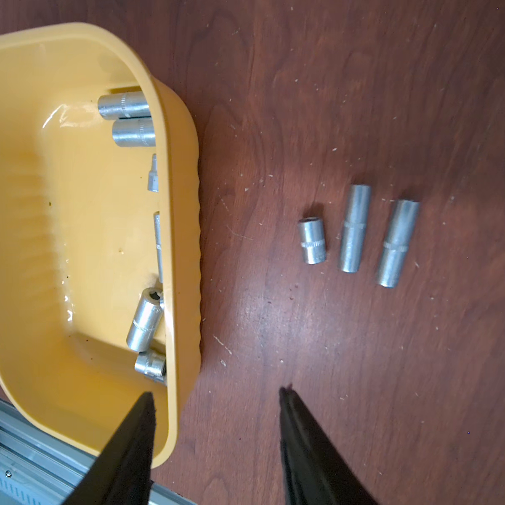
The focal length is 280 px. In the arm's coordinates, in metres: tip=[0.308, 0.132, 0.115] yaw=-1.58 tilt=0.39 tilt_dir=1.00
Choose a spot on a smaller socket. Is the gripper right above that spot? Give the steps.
Smaller socket: at (311, 227)
Where the gripper would land: (276, 289)
Error right in the image: about 0.021 m
Error up in the image: about 0.043 m
Image right, in the arm's axes = (cos(yaw), sin(yaw)) = (cos(-1.58), sin(-1.58)) = (-0.009, -1.000)
Image up, in the arm's axes = (-sin(yaw), cos(yaw)) = (1.000, -0.009)
Move = error right * image right + error up * image up = 0.021 * (-0.009, -1.000) + 0.043 * (1.000, -0.009) = (0.043, -0.021) m
Goal = tip + move = (0.308, 0.132) + (0.043, -0.021) = (0.351, 0.111) m
Distance to move = sqrt(0.043^2 + (-0.021)^2) = 0.048 m
Lined up (within 0.02 m)? 0.048 >= 0.02, so no
